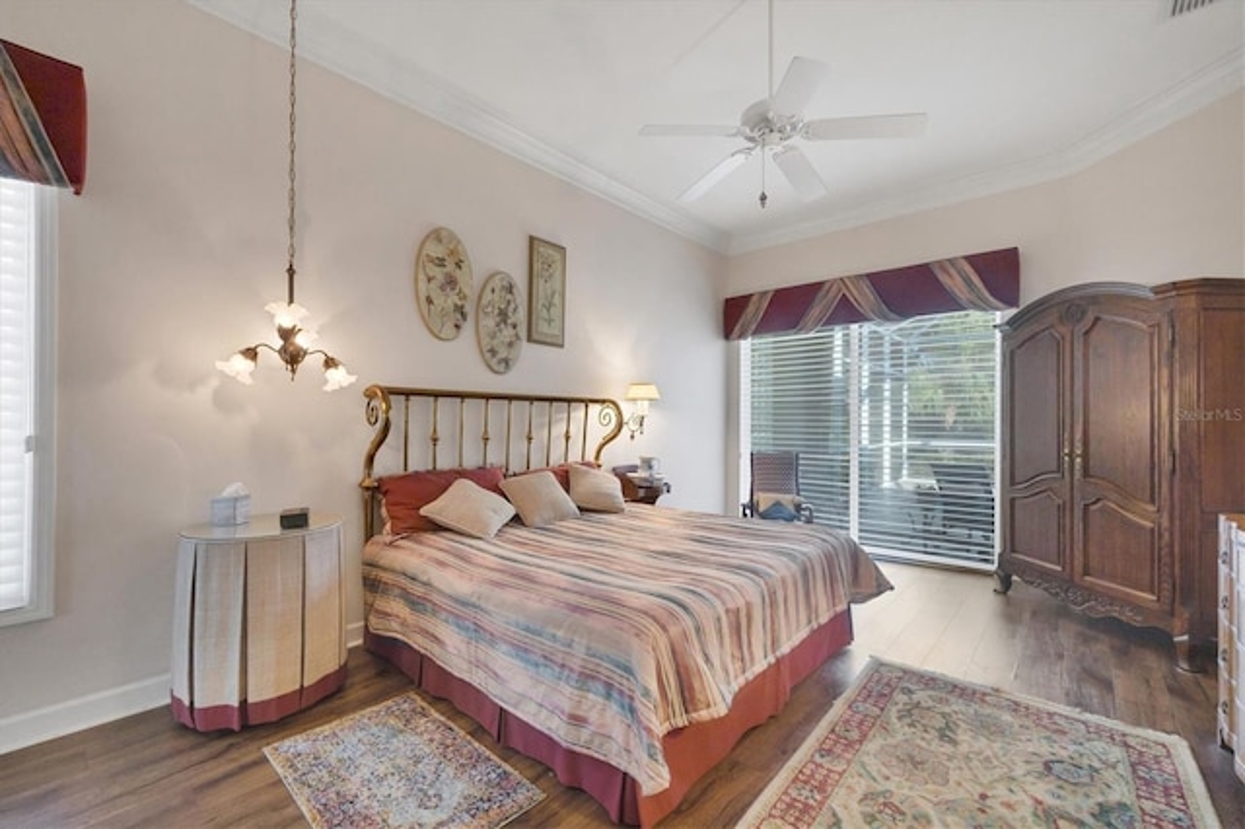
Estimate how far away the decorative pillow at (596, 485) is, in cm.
341.0
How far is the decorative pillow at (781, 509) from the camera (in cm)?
447.7
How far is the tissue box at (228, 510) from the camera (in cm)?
218.8
